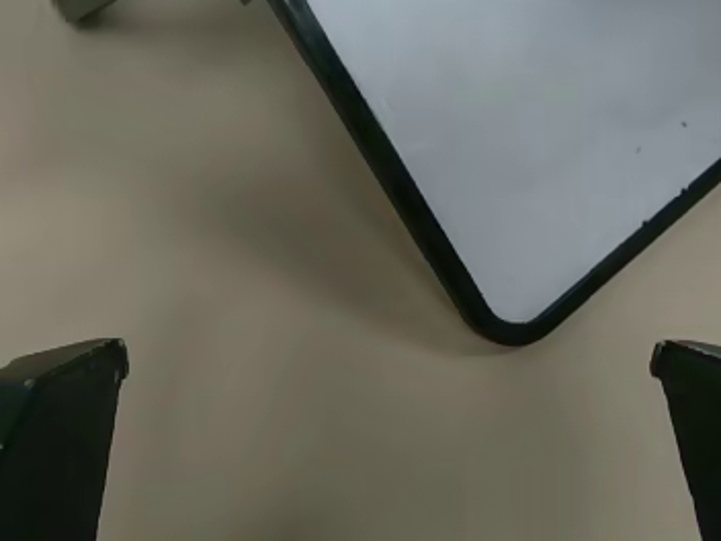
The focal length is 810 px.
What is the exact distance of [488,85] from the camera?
16.2cm

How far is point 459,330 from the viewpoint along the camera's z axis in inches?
6.58

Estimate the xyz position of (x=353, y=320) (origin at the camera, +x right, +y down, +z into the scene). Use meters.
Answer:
(-0.002, 0.010, 0.164)

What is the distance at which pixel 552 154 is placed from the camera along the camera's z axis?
0.168 m

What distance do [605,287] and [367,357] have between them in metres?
0.057

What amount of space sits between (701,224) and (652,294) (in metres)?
0.023

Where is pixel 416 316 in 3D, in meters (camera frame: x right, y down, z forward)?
(0.011, 0.010, 0.167)

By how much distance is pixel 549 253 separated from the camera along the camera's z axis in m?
0.166

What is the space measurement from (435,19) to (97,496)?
109 millimetres

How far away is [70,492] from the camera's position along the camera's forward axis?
8.1cm

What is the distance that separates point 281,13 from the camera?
0.480ft

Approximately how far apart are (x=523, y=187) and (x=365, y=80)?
3.9 centimetres

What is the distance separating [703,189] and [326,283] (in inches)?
3.42

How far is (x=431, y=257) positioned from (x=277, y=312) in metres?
0.032

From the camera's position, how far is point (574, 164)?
17.0 centimetres

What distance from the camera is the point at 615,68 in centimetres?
17.5

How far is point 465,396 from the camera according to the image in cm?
16.1

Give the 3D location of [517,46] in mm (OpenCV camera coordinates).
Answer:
(31, -45, 165)
